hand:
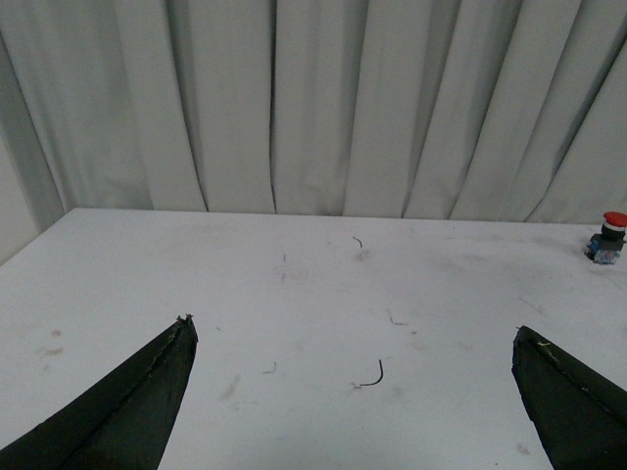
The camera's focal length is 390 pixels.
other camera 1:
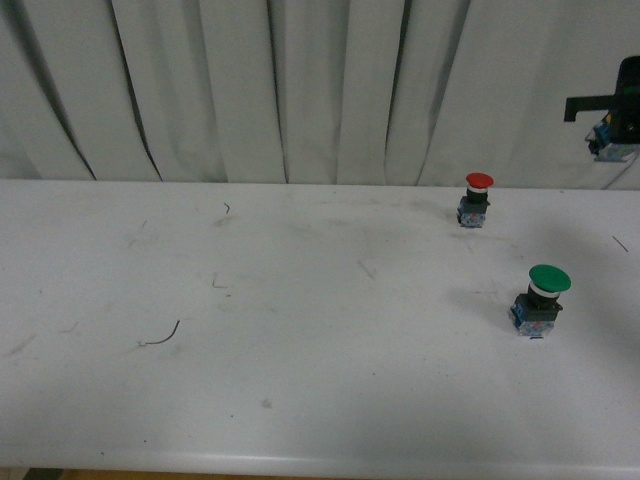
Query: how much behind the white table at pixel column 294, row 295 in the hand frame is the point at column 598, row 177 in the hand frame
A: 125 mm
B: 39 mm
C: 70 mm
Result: A
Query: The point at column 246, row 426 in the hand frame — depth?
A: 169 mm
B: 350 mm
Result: B
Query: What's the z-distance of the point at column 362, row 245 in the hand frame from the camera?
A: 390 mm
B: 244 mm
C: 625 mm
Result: C
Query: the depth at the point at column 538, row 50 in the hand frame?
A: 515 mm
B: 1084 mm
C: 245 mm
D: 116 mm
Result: A
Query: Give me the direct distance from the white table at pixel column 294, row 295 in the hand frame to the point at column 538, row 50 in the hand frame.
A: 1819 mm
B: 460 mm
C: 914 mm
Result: B
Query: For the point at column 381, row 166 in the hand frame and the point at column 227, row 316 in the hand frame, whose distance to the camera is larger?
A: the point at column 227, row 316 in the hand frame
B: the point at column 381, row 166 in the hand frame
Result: B
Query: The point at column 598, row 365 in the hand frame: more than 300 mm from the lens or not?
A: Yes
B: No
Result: A
